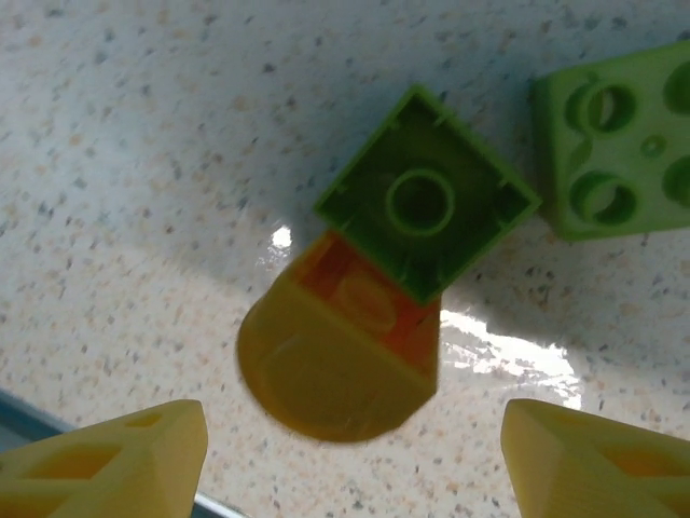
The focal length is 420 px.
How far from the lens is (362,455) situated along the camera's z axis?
13.6cm

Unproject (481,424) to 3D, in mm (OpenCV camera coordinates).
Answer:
(39, 47, 122)

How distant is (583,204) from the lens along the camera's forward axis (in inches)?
2.99

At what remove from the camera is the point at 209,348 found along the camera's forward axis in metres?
0.14

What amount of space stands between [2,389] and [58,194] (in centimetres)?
9.5

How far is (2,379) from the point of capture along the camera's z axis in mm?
165

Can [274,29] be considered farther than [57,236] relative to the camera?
No

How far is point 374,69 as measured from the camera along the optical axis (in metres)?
0.10

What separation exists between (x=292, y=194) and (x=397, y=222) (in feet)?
0.12

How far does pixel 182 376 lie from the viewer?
142mm

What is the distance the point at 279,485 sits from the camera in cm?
15.0

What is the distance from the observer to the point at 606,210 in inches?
3.05

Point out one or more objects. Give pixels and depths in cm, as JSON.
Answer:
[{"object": "rounded orange brick", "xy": [334, 362], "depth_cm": 7.0}]

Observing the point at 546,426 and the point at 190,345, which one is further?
the point at 190,345

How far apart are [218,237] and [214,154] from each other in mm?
23

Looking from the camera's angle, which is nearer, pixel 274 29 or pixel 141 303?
pixel 274 29

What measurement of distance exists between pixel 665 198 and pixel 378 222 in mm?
53

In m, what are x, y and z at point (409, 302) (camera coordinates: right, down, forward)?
(0.013, 0.008, 0.088)
